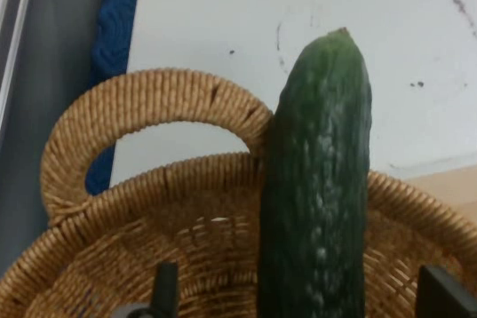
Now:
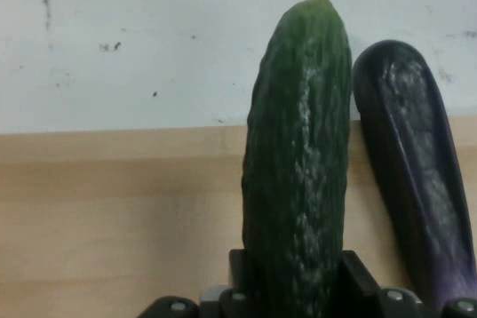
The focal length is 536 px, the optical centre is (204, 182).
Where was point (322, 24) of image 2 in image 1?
moved
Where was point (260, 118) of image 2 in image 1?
moved
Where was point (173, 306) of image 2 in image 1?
on the gripper
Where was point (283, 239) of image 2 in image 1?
moved
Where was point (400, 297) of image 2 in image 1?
on the gripper
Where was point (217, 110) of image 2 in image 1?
out of view
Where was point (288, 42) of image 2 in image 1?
moved
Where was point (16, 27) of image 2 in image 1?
[455, 50]
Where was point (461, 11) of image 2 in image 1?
out of view
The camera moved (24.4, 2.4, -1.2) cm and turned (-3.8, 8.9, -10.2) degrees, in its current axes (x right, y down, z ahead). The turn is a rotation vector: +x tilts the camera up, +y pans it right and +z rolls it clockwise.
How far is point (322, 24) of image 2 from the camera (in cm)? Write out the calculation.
Match in image 1: it moved, so can't triangulate
Estimated depth ~ 16.4 cm
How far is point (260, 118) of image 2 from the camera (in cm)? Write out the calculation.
Match in image 1: it moved, so can't triangulate
Estimated depth ~ 16.4 cm
